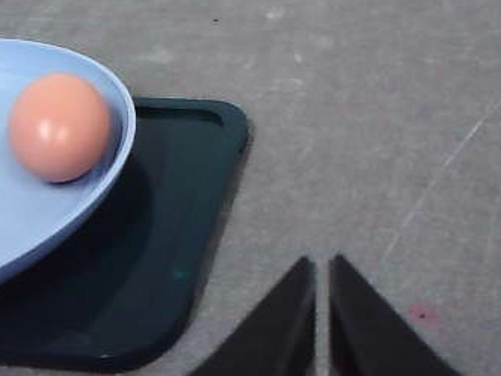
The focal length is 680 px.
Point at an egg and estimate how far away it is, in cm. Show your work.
Location: (59, 123)
Opposite edges: (22, 164), (95, 90)
Apparent size = sqrt((95 - 22)^2 + (164 - 90)^2) = 104 px
True size ≈ 4.4 cm
Distance from the camera = focal length * true size / apparent size = 680 * 4.4 / 104 = 28.8 cm
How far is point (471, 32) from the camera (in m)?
0.448
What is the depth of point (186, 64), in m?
0.417
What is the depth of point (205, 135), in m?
0.349
